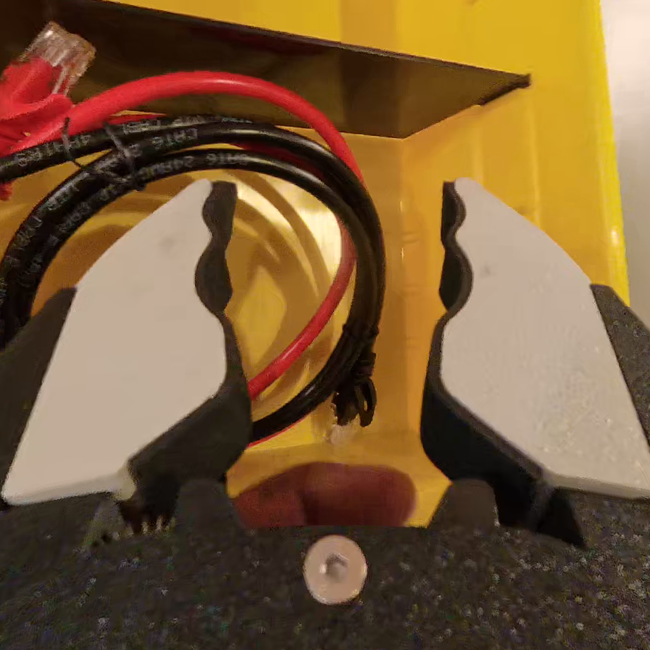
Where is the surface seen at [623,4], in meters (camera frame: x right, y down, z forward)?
(0.187, -0.202, 0.280)

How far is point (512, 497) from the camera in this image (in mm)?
71

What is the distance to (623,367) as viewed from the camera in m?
0.077

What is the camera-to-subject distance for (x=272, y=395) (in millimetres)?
215

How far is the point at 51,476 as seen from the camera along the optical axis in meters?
0.067

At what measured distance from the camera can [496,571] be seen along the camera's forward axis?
0.181 feet

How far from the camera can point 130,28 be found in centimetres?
12.1

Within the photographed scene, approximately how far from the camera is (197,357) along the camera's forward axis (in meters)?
0.080

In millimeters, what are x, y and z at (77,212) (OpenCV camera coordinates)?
(-63, -30, 129)

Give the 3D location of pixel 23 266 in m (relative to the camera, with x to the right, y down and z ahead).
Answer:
(-0.075, -0.016, 0.128)

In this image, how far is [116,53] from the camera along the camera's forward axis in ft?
0.441

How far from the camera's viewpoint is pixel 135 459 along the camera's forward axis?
0.068 meters
